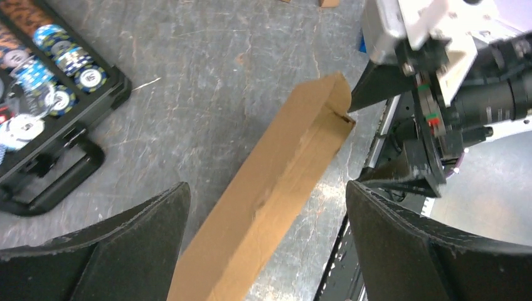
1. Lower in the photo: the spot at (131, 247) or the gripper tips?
In the photo, the spot at (131, 247) appears lower than the gripper tips.
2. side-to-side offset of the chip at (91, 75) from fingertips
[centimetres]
The horizontal offset in the image from the tool tip to the chip at (91, 75) is 25 centimetres left.
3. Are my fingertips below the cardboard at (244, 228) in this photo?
No.
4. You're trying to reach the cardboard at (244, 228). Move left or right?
In the photo, the cardboard at (244, 228) is found to the left of the gripper.
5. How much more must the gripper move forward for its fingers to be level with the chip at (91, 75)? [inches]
Depth-wise, along the approach, the chip at (91, 75) lies in front of the fingers by 10 inches.
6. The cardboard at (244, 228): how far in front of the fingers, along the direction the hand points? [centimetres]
The forward offset of the cardboard at (244, 228) from the gripper's fingertips along the approach axis is 2 centimetres.
